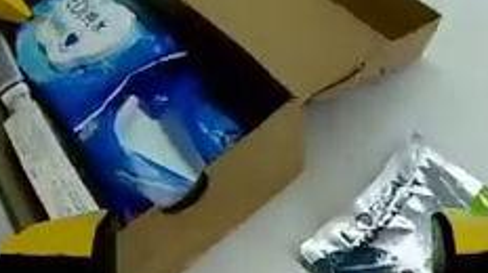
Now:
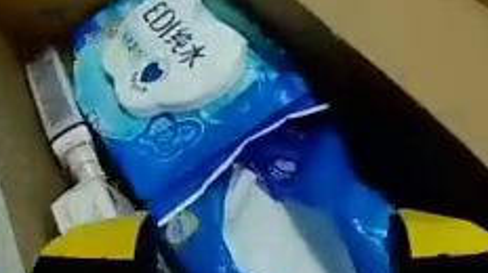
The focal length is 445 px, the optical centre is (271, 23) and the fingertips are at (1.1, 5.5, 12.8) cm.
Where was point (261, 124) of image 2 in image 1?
[142, 64]
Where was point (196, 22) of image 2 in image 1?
[102, 5]
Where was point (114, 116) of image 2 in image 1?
[45, 71]
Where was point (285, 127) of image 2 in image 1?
[158, 68]
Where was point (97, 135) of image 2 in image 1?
[32, 84]
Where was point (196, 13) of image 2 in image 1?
[103, 0]
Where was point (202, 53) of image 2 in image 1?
[105, 24]
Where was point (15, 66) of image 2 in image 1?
out of view
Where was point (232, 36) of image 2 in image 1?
[126, 13]
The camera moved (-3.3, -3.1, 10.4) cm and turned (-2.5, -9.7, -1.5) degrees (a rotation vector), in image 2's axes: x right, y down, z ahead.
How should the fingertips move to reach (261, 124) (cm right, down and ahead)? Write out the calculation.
Match in image 1: (142, 64)
Lens distortion: small
Corrected for the turn = (142, 64) rotated by (2.5, 9.7, 1.5) degrees = (220, 41)
Shift in y = 41 - 124 = -83 px
Pixels from centre = 41 - 23 = 18 px
Depth = (focal length * move down - pixels from centre * move ahead) / shift = (445 * (-3.1) - 18 * 10.4) / (-83) = (-1379.5 - 187.2) / (-83) = -1566.7 / (-83) = 18.9 cm
Right of the camera = (x - centre x) * depth / focal length = (261 - 271) * 18.9 / 445 = -0.4 cm
Down from the camera = (y - centre y) * depth / focal length = (124 - 23) * 18.9 / 445 = 4.3 cm
From the fingertips = (right, down, depth) - fingertips = (-0.4, 4.3, 18.9) - (1.1, 5.5, 12.8) = (-1.5, -1.2, 6.1) cm
Between the fingers? no
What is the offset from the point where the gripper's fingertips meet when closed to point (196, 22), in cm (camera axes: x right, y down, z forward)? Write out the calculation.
Match in image 1: (102, 5)
Lens distortion: small
Corrected for the turn = (102, 5) rotated by (2.5, 9.7, 1.5) degrees = (184, -16)
Shift in y = -16 - 22 = -38 px
Pixels from centre = -16 - 23 = -39 px
Depth = (focal length * move down - pixels from centre * move ahead) / shift = (445 * (-3.1) - (-39) * 10.4) / (-38) = (-1379.5 - (-405.6)) / (-38) = -973.9 / (-38) = 25.6 cm
Right of the camera = (x - centre x) * depth / focal length = (196 - 271) * 25.6 / 445 = -4.3 cm
Down from the camera = (y - centre y) * depth / focal length = (22 - 23) * 25.6 / 445 = -0.1 cm
From the fingertips = (right, down, depth) - fingertips = (-4.3, -0.1, 25.6) - (1.1, 5.5, 12.8) = (-5.4, -5.6, 12.8) cm
Between the fingers? no
